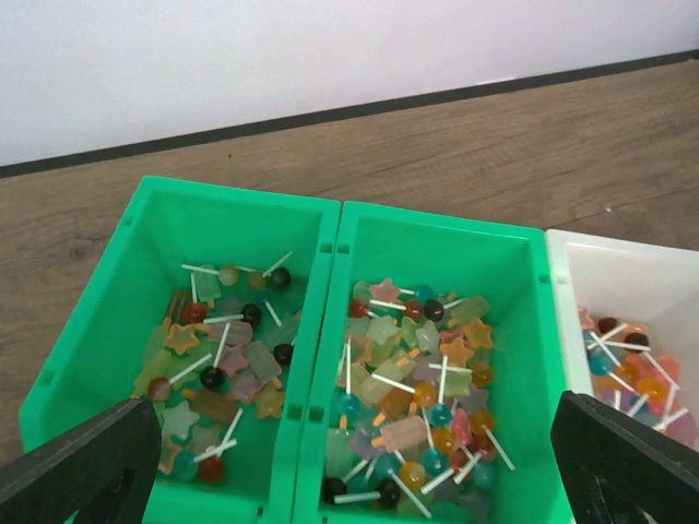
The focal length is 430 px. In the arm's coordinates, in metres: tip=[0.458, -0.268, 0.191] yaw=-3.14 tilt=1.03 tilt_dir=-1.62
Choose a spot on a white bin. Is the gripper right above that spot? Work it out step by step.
White bin: pixel (641, 283)
Going straight down, the gripper lands at: (333, 496)
Error right in the image: about 0.190 m
Error up in the image: about 0.116 m
Image right, in the arm's axes = (cos(yaw), sin(yaw)) = (cos(-3.14), sin(-3.14)) = (-1.000, -0.002)
Image up, in the arm's axes = (-sin(yaw), cos(yaw)) = (0.002, -1.000)
Move = error right * image right + error up * image up = 0.190 * (-1.000, -0.002) + 0.116 * (0.002, -1.000) = (-0.190, -0.116) m
Target = tip + move = (0.458, -0.268) + (-0.190, -0.116) = (0.268, -0.384) m
Length of the move = sqrt((-0.190)^2 + (-0.116)^2) = 0.223 m
Lined up (within 0.02 m)? 0.223 >= 0.02, so no
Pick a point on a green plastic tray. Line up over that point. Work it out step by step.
Green plastic tray: pixel (176, 223)
Going straight down, the gripper lands at: (333, 496)
Error right in the image: about -0.105 m
Error up in the image: about 0.150 m
Image right, in the arm's axes = (cos(yaw), sin(yaw)) = (cos(-3.14), sin(-3.14)) = (-1.000, -0.002)
Image up, in the arm's axes = (-sin(yaw), cos(yaw)) = (0.002, -1.000)
Move = error right * image right + error up * image up = -0.105 * (-1.000, -0.002) + 0.150 * (0.002, -1.000) = (0.105, -0.150) m
Target = tip + move = (0.458, -0.268) + (0.105, -0.150) = (0.563, -0.418) m
Length of the move = sqrt(0.105^2 + (-0.150)^2) = 0.183 m
Lined up before moving (within 0.02 m)? 0.183 >= 0.02, so no
